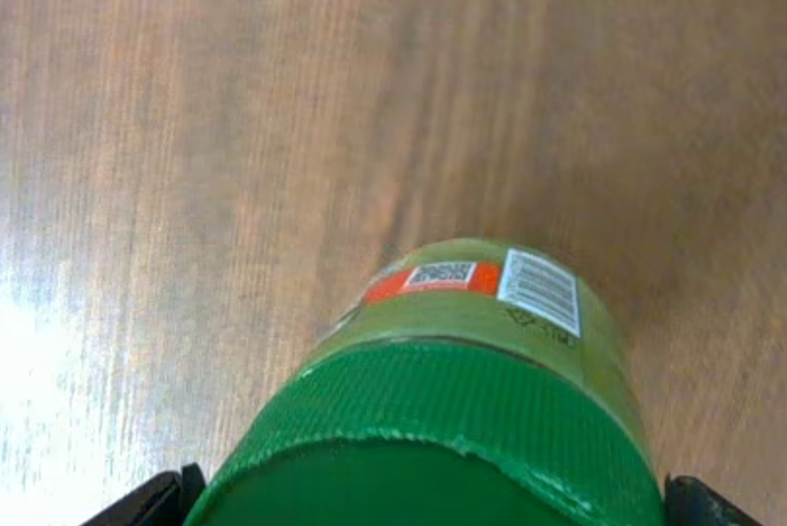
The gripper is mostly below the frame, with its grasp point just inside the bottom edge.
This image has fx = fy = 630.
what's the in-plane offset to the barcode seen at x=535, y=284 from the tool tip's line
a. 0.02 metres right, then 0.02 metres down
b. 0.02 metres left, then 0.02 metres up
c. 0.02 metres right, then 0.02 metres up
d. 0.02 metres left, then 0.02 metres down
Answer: c
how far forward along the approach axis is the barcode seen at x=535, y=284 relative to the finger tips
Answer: 0.03 metres
